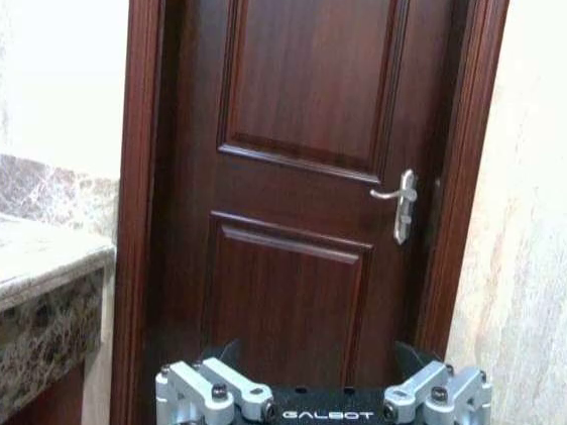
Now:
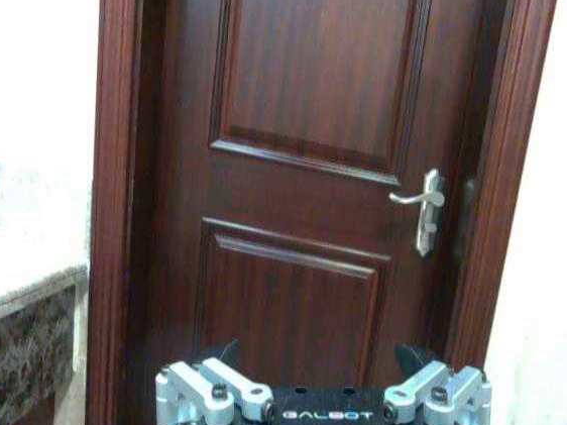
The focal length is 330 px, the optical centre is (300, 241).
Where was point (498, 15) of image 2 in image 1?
[460, 41]
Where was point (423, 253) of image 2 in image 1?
[400, 241]
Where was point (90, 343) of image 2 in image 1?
[115, 318]
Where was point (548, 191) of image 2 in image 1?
[502, 188]
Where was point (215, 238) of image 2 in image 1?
[222, 229]
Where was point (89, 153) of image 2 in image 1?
[116, 156]
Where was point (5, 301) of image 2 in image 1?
[58, 275]
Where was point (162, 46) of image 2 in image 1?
[178, 65]
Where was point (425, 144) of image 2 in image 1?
[401, 148]
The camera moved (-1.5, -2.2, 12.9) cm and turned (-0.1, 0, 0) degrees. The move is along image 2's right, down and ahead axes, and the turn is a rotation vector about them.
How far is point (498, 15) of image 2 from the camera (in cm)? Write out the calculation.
In image 1: (460, 41)
Lens distortion: small, but non-square pixels can throw off triangulation
Estimated depth ≈ 65.6 cm
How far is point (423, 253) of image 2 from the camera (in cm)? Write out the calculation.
In image 1: (400, 241)
Lens distortion: small
Corrected for the turn = (400, 241) rotated by (0.1, 0, 0) degrees = (400, 240)
Disparity in x = 400 - 423 = -23 px
Pixels from centre = 400 - 300 = 100 px
Depth = (focal length * move right - pixels from centre * move ahead) / disparity = (330 * (-1.5) - 100 * 12.9) / (-23) = (-495 - 1290) / (-23) = -1785 / (-23) = 77.6 cm
